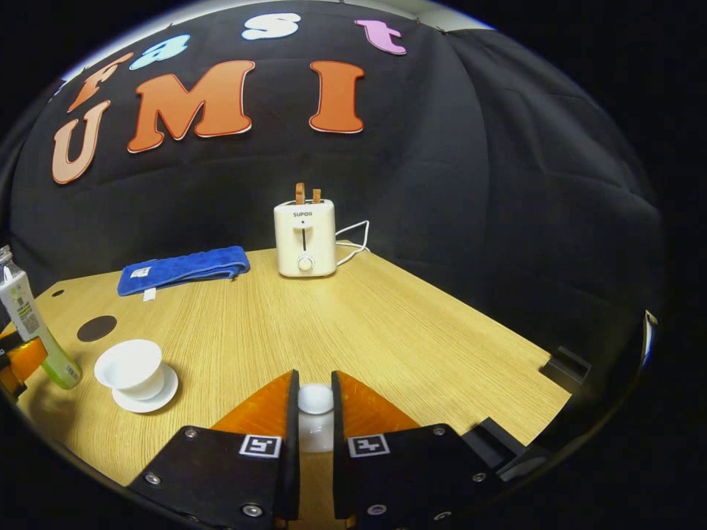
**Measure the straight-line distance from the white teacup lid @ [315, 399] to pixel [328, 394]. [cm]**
Approximately 0.8 centimetres.

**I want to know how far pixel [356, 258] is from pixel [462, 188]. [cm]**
Around 45.5 centimetres.

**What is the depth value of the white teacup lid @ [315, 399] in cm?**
Roughly 10.8 centimetres.

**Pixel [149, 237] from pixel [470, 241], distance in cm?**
My estimate is 101.0 centimetres.

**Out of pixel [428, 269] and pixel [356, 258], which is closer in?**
Pixel [356, 258] is closest.

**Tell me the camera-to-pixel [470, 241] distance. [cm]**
I'd estimate 72.0 centimetres.

